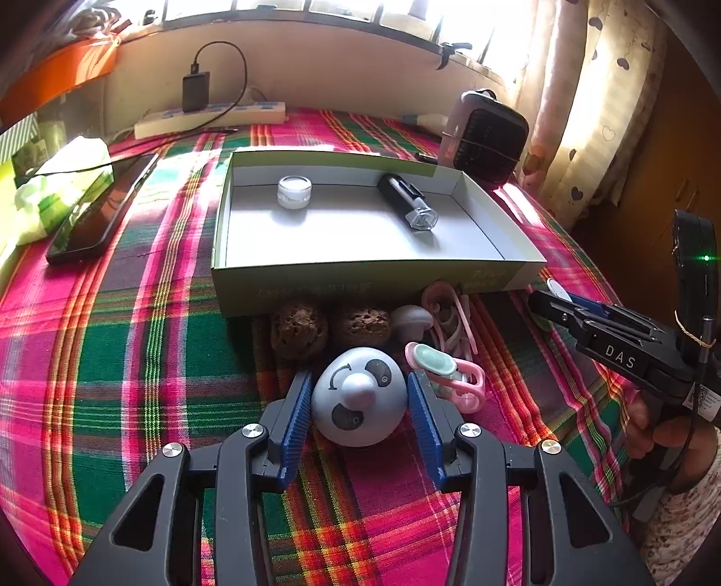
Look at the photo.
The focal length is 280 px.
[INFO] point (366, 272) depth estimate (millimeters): 139
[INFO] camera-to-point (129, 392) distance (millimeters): 98
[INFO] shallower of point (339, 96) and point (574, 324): point (574, 324)
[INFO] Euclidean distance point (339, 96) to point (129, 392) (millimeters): 589
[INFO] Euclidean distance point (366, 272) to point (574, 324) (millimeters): 141
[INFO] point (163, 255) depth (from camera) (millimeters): 152
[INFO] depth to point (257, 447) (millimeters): 71
